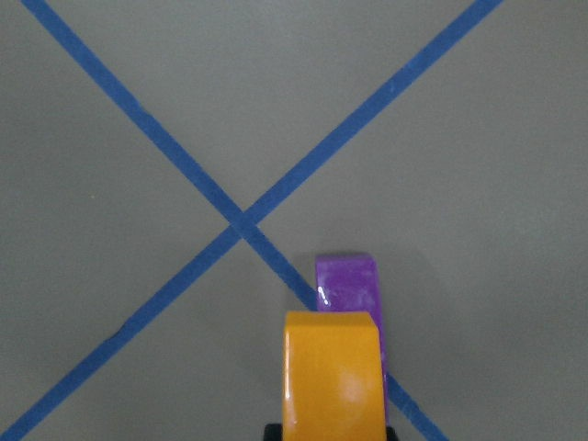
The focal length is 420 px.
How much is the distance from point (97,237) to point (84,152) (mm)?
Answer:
Approximately 48 mm
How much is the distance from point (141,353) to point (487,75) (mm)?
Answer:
Approximately 243 mm
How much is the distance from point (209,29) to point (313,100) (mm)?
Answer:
Approximately 69 mm
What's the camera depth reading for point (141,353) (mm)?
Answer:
Approximately 242 mm
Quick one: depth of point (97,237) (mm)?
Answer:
Approximately 239 mm
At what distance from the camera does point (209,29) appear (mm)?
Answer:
Approximately 230 mm
